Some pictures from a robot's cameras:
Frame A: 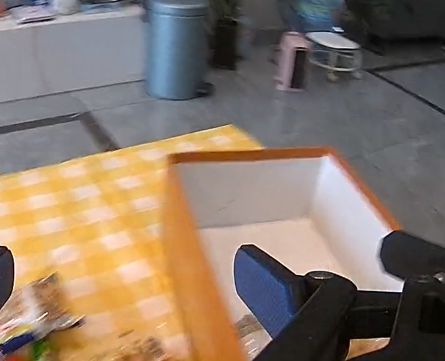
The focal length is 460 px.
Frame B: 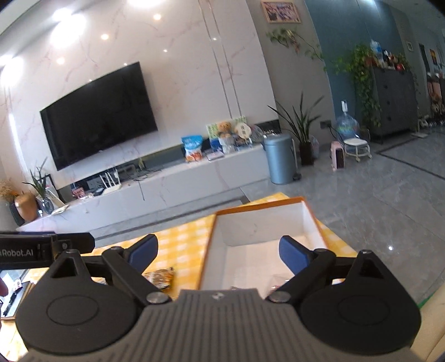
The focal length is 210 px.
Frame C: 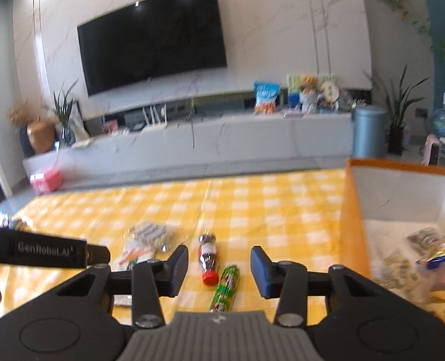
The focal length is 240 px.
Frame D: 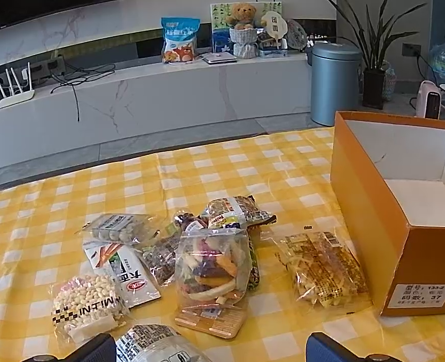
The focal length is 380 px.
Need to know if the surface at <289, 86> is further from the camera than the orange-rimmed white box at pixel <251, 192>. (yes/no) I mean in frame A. yes
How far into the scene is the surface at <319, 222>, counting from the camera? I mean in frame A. around 60.1 cm
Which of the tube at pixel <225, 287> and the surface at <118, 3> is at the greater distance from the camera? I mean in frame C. the surface at <118, 3>
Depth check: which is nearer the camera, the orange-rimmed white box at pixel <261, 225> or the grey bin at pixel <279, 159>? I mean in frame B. the orange-rimmed white box
